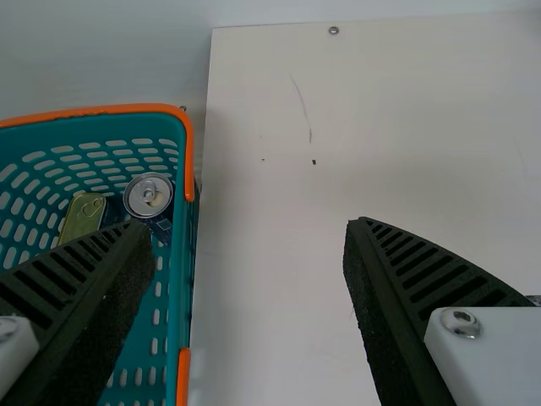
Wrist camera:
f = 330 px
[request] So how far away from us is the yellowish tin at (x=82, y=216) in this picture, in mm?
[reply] approximately 462 mm
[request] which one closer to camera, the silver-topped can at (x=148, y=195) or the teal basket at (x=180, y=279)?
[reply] the teal basket
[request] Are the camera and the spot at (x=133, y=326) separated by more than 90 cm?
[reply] no
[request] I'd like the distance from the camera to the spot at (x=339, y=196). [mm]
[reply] approximately 355 mm
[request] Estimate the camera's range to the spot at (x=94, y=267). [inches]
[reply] approximately 4 in
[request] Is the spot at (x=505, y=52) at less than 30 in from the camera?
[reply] yes
